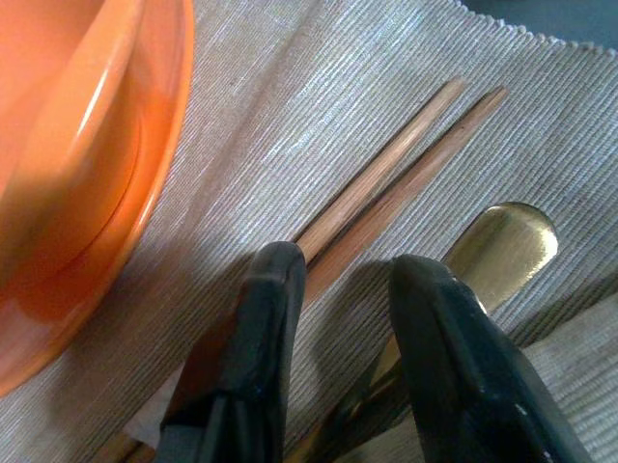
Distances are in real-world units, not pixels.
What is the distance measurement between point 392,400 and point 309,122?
0.272 ft

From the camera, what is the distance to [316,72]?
0.126 m

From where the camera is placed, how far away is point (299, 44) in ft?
0.432

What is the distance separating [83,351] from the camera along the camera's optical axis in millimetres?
122

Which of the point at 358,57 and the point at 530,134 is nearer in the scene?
the point at 530,134

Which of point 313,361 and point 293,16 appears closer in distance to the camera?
point 313,361

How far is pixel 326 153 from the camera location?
0.386ft

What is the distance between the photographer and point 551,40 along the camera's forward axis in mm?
107

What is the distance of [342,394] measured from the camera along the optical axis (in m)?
0.098

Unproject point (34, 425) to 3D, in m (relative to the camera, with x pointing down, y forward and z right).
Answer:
(0.057, 0.118, -0.084)

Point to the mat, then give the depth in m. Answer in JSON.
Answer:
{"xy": [289, 87], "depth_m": 0.128}

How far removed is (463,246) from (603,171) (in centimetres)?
3.7

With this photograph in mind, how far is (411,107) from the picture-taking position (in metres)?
0.114

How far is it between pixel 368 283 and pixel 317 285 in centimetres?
1.4

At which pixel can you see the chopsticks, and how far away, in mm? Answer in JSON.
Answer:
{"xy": [396, 198], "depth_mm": 108}

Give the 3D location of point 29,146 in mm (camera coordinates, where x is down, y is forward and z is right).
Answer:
(-17, 73, -54)

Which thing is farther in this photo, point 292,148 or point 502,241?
point 292,148

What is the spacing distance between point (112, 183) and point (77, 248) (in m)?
0.022

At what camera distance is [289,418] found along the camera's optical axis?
0.098 meters
